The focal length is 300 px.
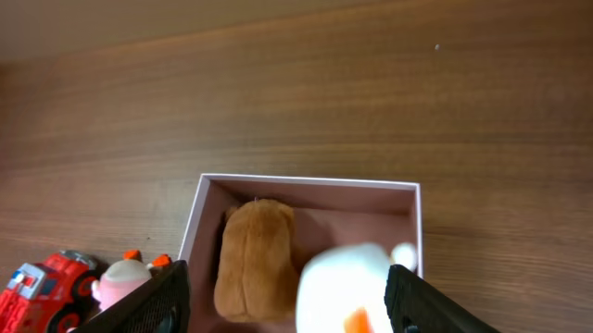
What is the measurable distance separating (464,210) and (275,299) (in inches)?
7.96

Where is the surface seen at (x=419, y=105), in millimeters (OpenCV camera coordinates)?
(149, -71, 355)

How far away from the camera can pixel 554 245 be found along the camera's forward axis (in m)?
0.27

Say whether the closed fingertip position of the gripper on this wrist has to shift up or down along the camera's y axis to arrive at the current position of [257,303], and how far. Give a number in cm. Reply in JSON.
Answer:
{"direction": "down", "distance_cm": 7.3}

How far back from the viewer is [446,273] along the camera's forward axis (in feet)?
0.91

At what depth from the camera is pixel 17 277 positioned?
0.31m

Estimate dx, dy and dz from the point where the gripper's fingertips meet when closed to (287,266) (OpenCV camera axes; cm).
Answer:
(-0.5, 5.0, 15.6)

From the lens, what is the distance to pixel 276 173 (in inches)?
14.45

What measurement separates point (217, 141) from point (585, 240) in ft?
1.32

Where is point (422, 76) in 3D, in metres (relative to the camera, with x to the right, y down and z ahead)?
(0.159, -0.111, 0.371)

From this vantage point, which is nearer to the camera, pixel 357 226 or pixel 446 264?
pixel 446 264

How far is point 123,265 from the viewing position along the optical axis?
12.79 inches

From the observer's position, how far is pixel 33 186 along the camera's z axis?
47.2 cm

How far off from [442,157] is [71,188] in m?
0.51

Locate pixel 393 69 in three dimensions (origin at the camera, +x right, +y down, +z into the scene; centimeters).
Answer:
(12.8, -12.4, 38.6)

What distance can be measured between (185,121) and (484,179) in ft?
1.27

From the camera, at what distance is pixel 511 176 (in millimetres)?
297

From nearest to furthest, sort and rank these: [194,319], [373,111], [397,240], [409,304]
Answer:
[409,304] → [194,319] → [397,240] → [373,111]

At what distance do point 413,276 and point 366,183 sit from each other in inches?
6.60

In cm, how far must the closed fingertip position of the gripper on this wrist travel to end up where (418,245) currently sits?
17.0

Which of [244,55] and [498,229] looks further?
[244,55]

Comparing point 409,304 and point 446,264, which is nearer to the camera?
point 409,304

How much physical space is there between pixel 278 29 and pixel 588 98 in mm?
397

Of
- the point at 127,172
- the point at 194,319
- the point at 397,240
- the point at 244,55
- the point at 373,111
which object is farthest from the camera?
the point at 244,55

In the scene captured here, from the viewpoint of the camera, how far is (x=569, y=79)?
0.32 meters

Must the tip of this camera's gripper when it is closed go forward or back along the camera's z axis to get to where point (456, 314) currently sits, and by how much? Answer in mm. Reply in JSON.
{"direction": "back", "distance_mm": 33}

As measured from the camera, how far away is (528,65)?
341 millimetres
